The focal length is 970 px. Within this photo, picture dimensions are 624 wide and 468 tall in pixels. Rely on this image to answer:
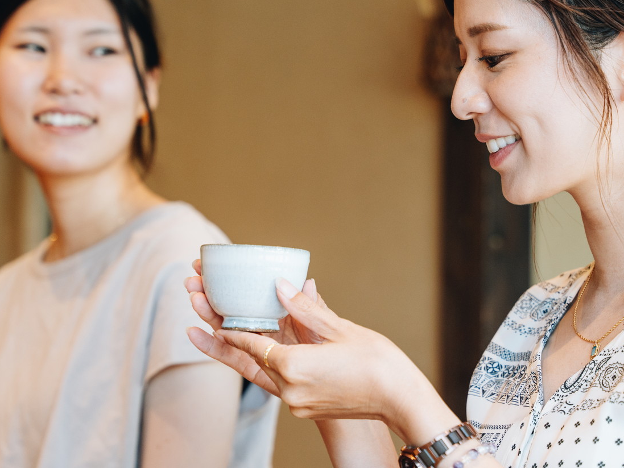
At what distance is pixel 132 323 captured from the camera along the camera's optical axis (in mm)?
1658

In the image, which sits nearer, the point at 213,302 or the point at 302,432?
the point at 213,302

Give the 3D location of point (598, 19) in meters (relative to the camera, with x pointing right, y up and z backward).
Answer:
(0.33, 0.25, -1.10)

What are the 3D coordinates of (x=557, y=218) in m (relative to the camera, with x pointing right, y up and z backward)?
(0.64, 0.04, -2.52)

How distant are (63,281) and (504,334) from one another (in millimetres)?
898

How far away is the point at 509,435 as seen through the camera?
1.17 metres

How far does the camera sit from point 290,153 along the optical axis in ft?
9.71

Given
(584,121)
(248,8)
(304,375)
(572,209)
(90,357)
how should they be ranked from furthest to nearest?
(248,8), (572,209), (90,357), (584,121), (304,375)

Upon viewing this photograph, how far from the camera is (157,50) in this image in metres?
1.96

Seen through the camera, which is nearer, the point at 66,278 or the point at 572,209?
the point at 66,278

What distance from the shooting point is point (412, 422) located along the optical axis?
0.92m

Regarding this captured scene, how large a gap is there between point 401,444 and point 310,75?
1.12m

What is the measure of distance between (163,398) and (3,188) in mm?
2009

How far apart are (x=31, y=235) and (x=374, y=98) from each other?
127 cm

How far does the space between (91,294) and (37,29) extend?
20.2 inches

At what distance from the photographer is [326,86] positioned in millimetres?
2854

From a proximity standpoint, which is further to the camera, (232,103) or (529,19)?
(232,103)

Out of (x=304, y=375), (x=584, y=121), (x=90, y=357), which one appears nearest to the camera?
(x=304, y=375)

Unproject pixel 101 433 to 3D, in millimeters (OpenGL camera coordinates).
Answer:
(-342, -324, -1618)

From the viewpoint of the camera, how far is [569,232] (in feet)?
8.25

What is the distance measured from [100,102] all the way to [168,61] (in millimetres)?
1554

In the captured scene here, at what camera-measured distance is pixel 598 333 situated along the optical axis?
121cm

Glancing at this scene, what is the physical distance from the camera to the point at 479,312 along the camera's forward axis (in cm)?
239
